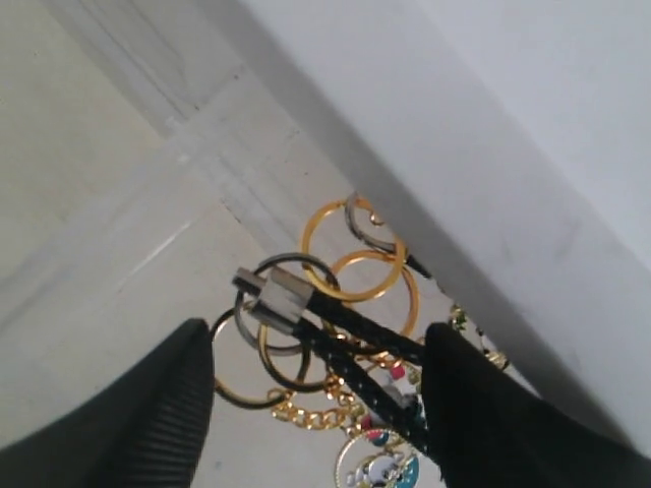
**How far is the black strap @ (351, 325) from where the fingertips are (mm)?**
15 mm

